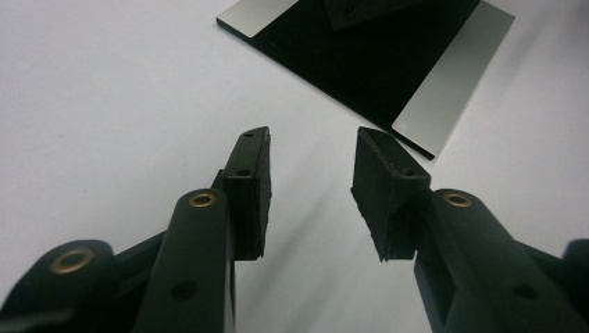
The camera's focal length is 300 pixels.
(1) distance from camera to the surface at x=429, y=21? I need it in cm. Answer in JSON.
Solution: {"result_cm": 22.0}
(2) Estimate the real-world distance between the surface at x=235, y=117 and the surface at x=489, y=111. I need it in cm. Answer in JSON.
Solution: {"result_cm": 15.9}
(3) Compute the depth of the surface at x=131, y=208 in camera coordinates. I need it in cm. Answer in JSON.
Solution: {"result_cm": 13.6}
(4) how far apart the surface at x=250, y=149 and the surface at x=429, y=21
I need it in cm. Answer in JSON.
Solution: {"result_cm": 19.8}
(5) The surface at x=542, y=58 is further than the surface at x=489, y=111 by how much? I need it in cm. Answer in JSON.
Solution: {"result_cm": 3.1}
(6) I'm checking: the surface at x=250, y=149 further than 5.9 centimeters from the camera? Answer in JSON.
Solution: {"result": true}
(7) How far is the surface at x=332, y=286 from me, looking through this camera? I need it in cm. Answer in JSON.
Solution: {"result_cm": 13.0}
(8) For the log: distance between the surface at x=131, y=208 and the surface at x=332, y=286? I need it in cm. Answer in JSON.
Solution: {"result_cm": 9.6}
